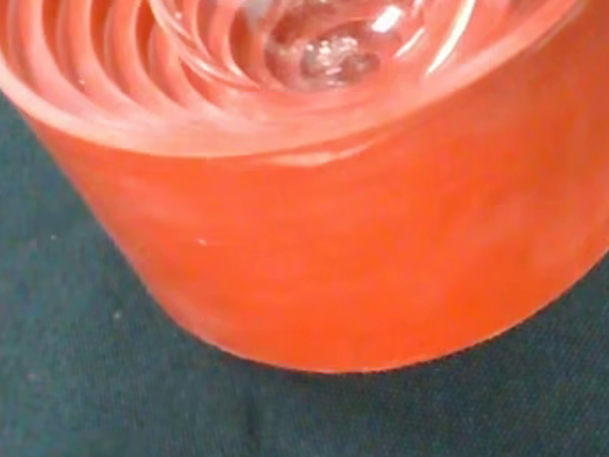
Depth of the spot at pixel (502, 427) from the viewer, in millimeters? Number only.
147
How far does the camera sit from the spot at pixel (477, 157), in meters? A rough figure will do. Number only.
0.13
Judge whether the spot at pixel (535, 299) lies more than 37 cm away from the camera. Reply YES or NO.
NO
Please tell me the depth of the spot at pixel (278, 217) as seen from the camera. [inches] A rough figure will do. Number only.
5
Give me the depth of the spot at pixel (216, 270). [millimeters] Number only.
145
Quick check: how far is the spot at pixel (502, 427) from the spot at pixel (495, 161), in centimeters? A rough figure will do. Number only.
4
